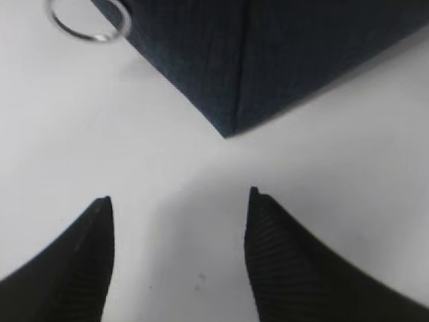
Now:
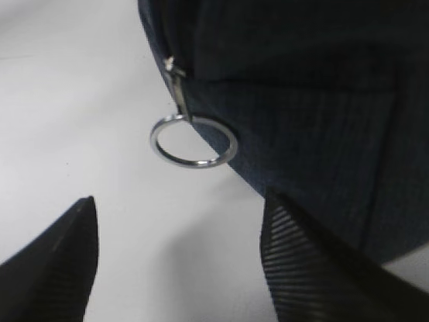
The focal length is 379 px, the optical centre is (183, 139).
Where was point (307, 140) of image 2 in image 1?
[184, 10]
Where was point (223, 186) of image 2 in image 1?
[125, 63]
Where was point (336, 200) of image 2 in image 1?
[211, 69]
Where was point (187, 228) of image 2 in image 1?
[90, 102]
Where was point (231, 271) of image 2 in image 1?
[128, 138]
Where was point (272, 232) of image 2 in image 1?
on the gripper
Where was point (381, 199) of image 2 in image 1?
[246, 67]
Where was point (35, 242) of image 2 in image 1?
on the gripper
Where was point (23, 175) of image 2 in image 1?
out of view
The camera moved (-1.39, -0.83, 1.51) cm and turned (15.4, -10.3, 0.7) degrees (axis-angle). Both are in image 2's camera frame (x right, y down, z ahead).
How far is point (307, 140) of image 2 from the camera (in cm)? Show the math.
Same point in image 1: (184, 10)
Lens distortion: small
Without the rotation = (184, 10) rotated by (-15.4, 10.3, -0.7) degrees = (251, 115)
Disparity in x = 251 - 307 = -56 px
Pixels from centre = 251 - 183 = 68 px
Depth = (focal length × move right - pixels from centre × move ahead) / disparity = (379 × (-1.39) - 68 × 1.51) / (-56) = (-526.81 - 102.68) / (-56) = -629.49 / (-56) = 11.2 cm
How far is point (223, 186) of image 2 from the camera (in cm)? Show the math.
Same point in image 1: (125, 63)
Lens distortion: small
Without the rotation = (125, 63) rotated by (-15.4, 10.3, -0.7) degrees = (194, 167)
Disparity in x = 194 - 223 = -29 px
Pixels from centre = 194 - 183 = 11 px
Depth = (focal length × move right - pixels from centre × move ahead) / disparity = (379 × (-1.39) - 11 × 1.51) / (-29) = (-526.81 - 16.61) / (-29) = -543.42 / (-29) = 18.7 cm
